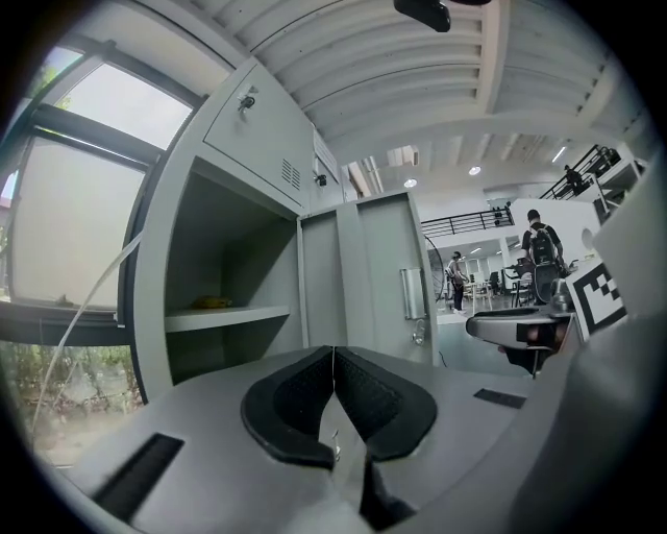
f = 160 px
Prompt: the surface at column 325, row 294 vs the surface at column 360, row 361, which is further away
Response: The surface at column 325, row 294.

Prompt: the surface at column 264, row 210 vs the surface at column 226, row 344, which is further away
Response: The surface at column 226, row 344.

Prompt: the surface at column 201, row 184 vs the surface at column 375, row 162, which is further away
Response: The surface at column 375, row 162.

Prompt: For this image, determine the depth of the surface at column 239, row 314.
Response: 9.4 inches.

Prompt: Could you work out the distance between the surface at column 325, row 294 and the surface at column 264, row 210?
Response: 9.1 inches.

